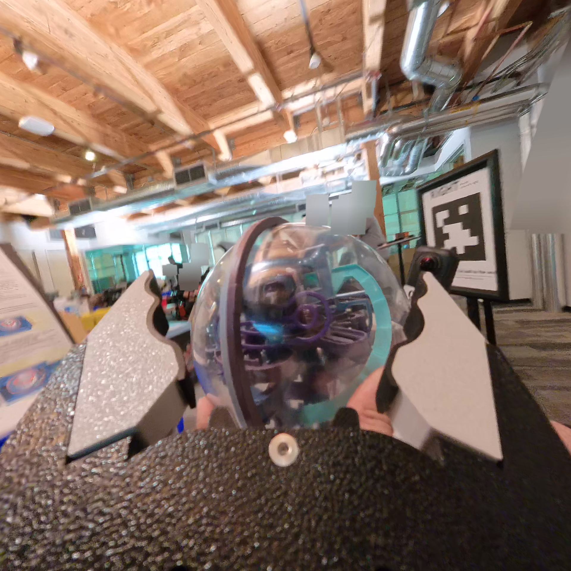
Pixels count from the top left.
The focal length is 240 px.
Is the spot at pixel column 212, row 171 nearer to the camera than the framed black-and-white marker board at column 463, row 228, or the other way round? The framed black-and-white marker board at column 463, row 228 is closest.
distance from camera to the spot at pixel column 134, row 377, in m? Depth: 0.07 m.
How far away does the spot at pixel column 450, row 237 sit from the point where this was shot, in m? The depth is 0.61 m.
